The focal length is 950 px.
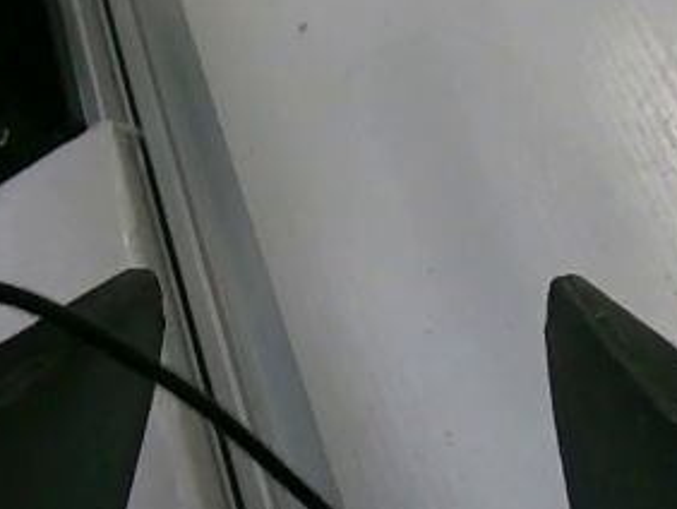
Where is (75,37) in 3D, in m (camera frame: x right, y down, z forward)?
(-0.113, -0.094, 0.406)

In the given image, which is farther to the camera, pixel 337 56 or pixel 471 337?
pixel 337 56

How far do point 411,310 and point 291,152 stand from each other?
0.258 feet

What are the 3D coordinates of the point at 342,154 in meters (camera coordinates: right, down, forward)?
(0.001, -0.035, 0.332)

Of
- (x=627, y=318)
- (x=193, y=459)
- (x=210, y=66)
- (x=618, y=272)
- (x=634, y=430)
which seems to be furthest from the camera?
(x=210, y=66)

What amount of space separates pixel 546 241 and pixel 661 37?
74 mm

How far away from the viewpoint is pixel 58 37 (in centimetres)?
40.8

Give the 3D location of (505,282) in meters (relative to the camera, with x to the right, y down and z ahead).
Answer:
(0.052, 0.008, 0.291)

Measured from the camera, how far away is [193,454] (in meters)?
0.325

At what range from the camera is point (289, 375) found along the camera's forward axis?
0.319m

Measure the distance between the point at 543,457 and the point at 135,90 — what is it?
0.731 ft

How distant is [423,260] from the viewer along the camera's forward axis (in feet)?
1.004

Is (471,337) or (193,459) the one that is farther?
(193,459)

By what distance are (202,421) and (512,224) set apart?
0.126 meters

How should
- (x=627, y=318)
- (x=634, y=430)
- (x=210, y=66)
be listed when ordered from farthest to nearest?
1. (x=210, y=66)
2. (x=627, y=318)
3. (x=634, y=430)

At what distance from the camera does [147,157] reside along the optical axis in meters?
0.380

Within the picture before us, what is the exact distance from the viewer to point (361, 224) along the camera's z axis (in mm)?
321

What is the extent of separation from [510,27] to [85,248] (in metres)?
0.181

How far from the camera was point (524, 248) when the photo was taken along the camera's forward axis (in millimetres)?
291

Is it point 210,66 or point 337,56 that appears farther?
point 210,66

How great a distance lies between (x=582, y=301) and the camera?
128mm

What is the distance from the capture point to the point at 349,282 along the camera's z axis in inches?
12.48

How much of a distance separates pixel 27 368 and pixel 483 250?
209 mm
